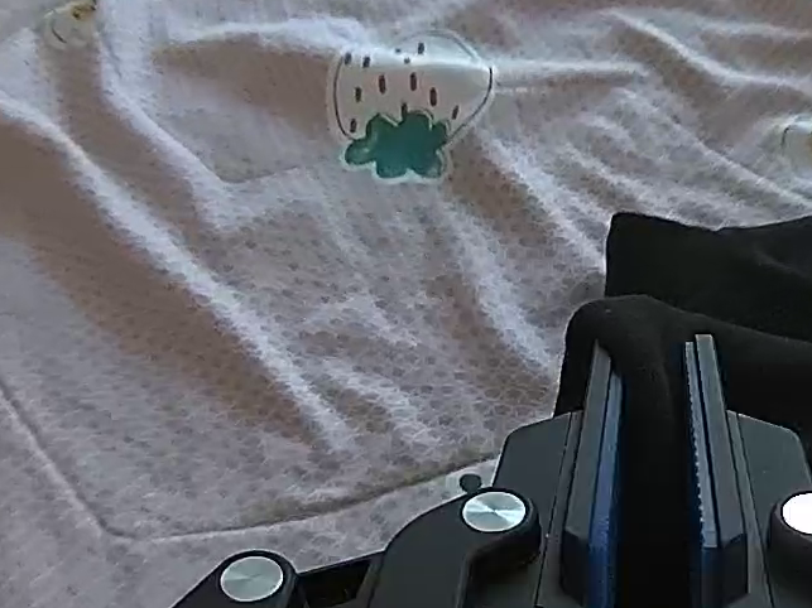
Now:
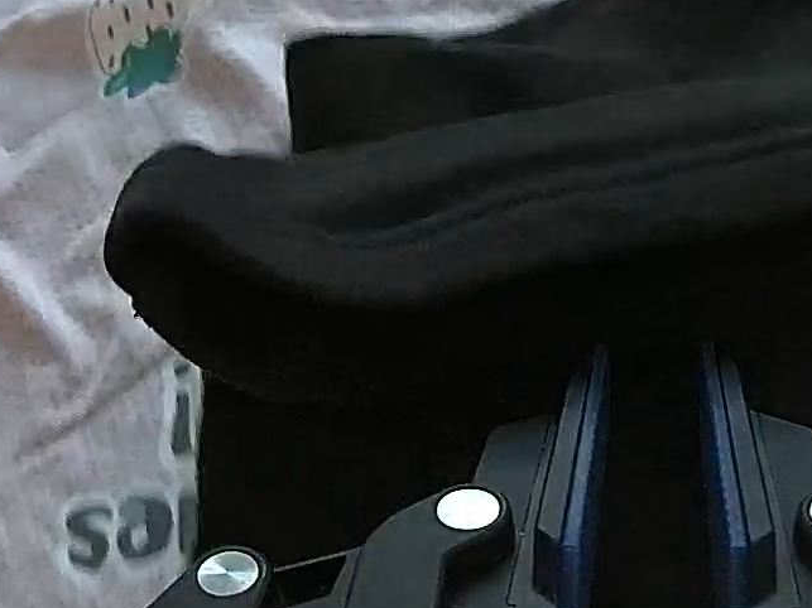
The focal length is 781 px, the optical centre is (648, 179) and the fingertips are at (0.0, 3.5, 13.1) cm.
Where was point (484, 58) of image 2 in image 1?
[801, 282]
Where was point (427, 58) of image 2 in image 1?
[749, 271]
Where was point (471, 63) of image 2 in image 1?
[792, 284]
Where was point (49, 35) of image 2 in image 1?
[278, 69]
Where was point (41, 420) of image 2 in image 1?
[283, 495]
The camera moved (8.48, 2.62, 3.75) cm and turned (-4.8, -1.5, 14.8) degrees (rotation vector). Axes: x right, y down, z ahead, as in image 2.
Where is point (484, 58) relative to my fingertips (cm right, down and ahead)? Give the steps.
Same point in image 1: (801, 282)
Lens distortion: small
Corrected for the turn = (801, 282) rotated by (4.8, 1.5, -14.8) degrees = (834, 172)
Shift in x = 834 - 484 = 350 px
Pixels from centre = 834 - 648 = 186 px
Depth = (focal length * move right - pixels from centre * move ahead) / shift = (781 * 8.48 - 186 * 3.75) / 350 = (6622.88 - 697.5) / 350 = 5925.38 / 350 = 16.9 cm
Right of the camera = (x - centre x) * depth / focal length = (484 - 648) * 16.9 / 781 = -3.5 cm
Down from the camera = (y - centre y) * depth / focal length = (58 - 179) * 16.9 / 781 = -2.6 cm
From the fingertips = (right, down, depth) - fingertips = (-3.5, -2.6, 16.9) - (0.0, 3.5, 13.1) = (-3.5, -6.1, 3.8) cm
Between the fingers? no
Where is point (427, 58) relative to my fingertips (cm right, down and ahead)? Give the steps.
Same point in image 1: (749, 271)
Lens distortion: small
Corrected for the turn = (749, 271) rotated by (4.8, 1.5, -14.8) degrees = (781, 175)
Shift in x = 781 - 427 = 354 px
Pixels from centre = 781 - 648 = 133 px
Depth = (focal length * move right - pixels from centre * move ahead) / shift = (781 * 8.48 - 133 * 3.75) / 354 = (6622.88 - 498.75) / 354 = 6124.13 / 354 = 17.3 cm
Right of the camera ~ -5.1 cm
Down from the camera ~ -2.8 cm
From the fingertips = (right, down, depth) - fingertips = (-5.1, -2.8, 17.3) - (0.0, 3.5, 13.1) = (-5.1, -6.3, 4.2) cm
Between the fingers? no
